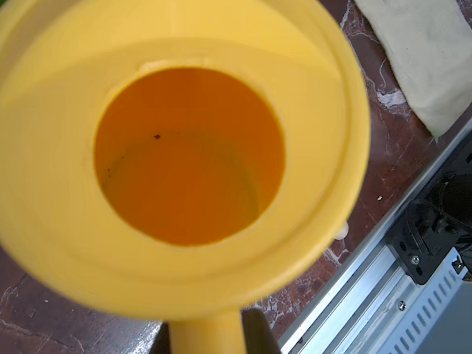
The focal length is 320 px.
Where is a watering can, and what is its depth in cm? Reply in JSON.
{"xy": [58, 111], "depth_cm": 6.0}
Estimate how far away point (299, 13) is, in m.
0.068
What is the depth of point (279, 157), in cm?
6.7
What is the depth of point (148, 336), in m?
0.281
